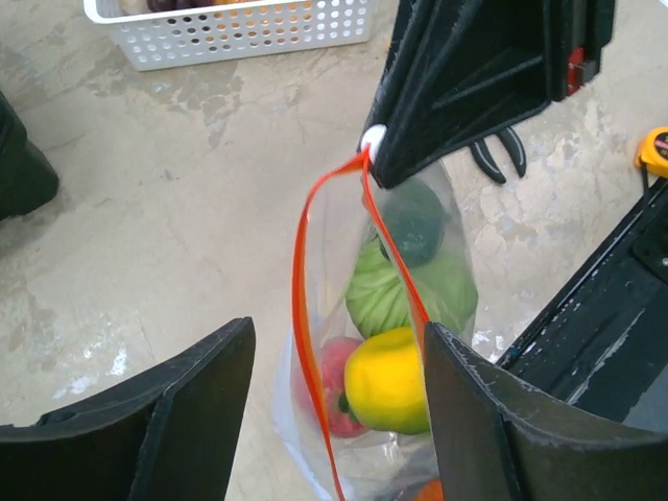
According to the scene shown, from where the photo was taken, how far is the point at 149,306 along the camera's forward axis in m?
0.441

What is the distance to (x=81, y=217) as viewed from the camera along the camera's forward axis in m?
0.463

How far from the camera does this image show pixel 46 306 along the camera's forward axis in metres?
0.438

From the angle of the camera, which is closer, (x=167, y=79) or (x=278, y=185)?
(x=278, y=185)

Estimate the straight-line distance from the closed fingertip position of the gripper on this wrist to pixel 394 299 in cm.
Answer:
17.7

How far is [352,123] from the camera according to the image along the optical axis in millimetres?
503

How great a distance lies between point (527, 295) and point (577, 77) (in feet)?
1.048

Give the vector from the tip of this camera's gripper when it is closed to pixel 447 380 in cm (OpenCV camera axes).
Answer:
(2.6, 0.6, -4.2)

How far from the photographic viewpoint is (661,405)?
42.1 cm

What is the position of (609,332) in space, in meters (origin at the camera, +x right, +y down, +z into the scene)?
(0.281, 0.084, 0.440)

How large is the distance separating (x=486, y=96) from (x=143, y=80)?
0.444m

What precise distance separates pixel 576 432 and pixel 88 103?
1.842ft

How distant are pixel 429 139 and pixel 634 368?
39.4 cm

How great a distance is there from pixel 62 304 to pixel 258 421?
21.7 cm

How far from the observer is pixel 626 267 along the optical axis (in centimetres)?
46.2

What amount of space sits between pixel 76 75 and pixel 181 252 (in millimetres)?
239

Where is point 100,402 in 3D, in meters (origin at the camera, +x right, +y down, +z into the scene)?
(-0.041, 0.027, 0.082)

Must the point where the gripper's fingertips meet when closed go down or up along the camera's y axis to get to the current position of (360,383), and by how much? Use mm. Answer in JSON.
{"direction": "down", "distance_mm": 54}

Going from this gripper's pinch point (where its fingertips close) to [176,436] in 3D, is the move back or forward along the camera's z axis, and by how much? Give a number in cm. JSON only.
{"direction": "back", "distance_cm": 6.3}

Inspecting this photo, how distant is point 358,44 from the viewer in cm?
53.3

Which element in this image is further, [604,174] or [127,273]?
[604,174]

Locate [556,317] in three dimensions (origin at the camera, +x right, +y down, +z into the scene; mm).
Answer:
(228, 69, 446)

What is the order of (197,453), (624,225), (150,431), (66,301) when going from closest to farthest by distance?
(150,431), (197,453), (66,301), (624,225)

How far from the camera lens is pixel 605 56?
1.781 feet

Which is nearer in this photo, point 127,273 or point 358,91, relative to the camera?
point 127,273

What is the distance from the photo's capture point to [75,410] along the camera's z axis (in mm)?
78

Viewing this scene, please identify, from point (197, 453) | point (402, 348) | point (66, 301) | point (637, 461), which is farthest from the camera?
point (66, 301)
